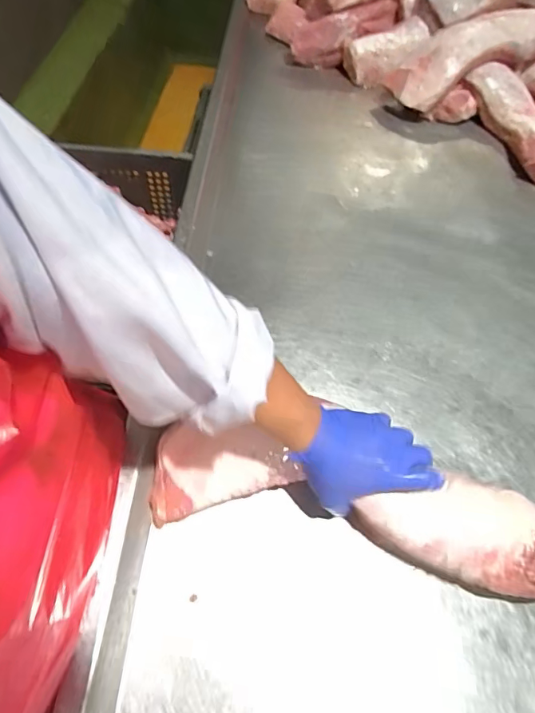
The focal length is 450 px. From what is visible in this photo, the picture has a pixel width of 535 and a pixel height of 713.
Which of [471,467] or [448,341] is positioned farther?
[448,341]

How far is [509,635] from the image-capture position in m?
0.501

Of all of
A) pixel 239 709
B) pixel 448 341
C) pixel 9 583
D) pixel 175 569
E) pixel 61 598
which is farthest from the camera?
pixel 448 341

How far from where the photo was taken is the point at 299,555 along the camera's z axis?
52.9cm

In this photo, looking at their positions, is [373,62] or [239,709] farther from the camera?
[373,62]

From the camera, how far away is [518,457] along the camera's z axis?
589 mm

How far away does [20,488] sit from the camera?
0.966 feet

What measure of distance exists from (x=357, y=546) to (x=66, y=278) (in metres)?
0.434

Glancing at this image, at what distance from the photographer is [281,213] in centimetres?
76.0

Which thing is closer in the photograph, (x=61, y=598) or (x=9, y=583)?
(x=9, y=583)

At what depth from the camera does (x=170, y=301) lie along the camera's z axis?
316 millimetres

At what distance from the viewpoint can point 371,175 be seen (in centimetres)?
84.2

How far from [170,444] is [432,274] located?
49.4 cm

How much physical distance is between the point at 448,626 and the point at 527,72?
1.149m

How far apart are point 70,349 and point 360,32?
1078 mm

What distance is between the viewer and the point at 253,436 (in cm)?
51.4

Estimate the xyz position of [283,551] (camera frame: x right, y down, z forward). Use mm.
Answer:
(17, 210, 530)

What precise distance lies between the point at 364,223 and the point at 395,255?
0.275 ft

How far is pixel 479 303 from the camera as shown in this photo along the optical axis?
712 millimetres

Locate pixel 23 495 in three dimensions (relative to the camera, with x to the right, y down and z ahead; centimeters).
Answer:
(-15.5, 8.6, 29.5)

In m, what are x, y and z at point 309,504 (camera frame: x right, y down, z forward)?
(0.046, 0.162, 0.535)

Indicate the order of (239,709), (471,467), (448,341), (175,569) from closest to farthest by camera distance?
1. (239,709)
2. (175,569)
3. (471,467)
4. (448,341)

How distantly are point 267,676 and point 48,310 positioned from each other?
41.5cm
